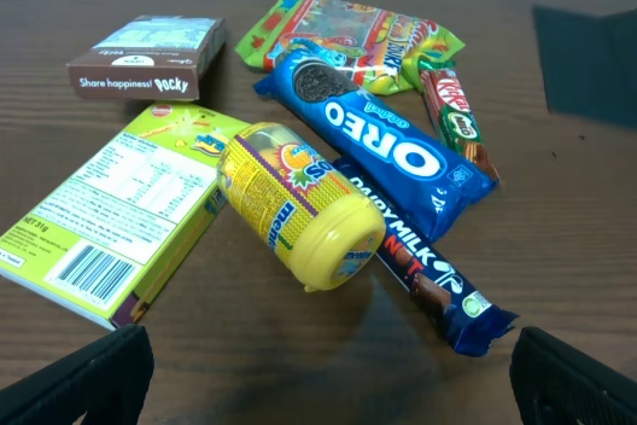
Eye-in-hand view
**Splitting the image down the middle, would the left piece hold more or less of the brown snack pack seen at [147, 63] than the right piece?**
more

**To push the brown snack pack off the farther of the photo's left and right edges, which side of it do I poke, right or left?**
left

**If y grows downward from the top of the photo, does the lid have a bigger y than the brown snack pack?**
yes

